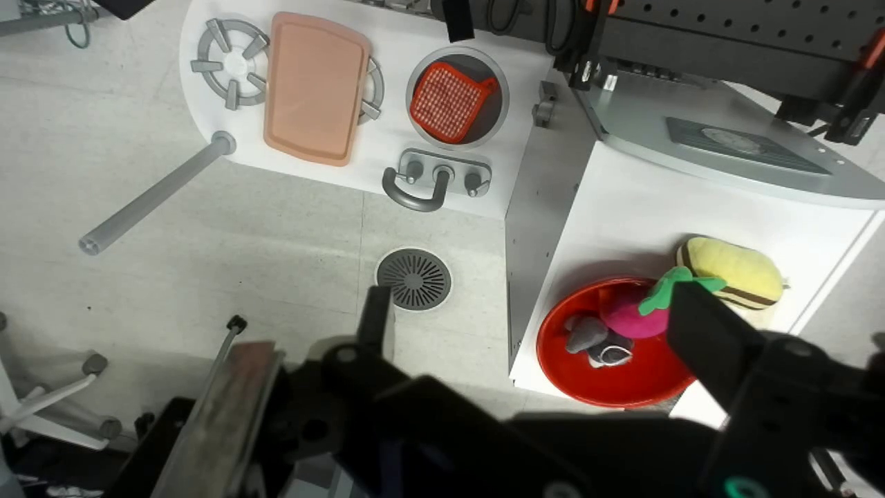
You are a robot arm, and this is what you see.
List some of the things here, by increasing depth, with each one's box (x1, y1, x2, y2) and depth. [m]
1. yellow plush toy: [676, 237, 783, 310]; 0.434 m
2. pink plush vegetable: [600, 287, 669, 339]; 0.447 m
3. red bowl: [537, 277, 695, 408]; 0.521 m
4. pink cutting board: [264, 12, 371, 167]; 0.788 m
5. red plastic basket: [410, 62, 498, 144]; 0.832 m
6. round floor drain: [377, 248, 451, 311]; 1.603 m

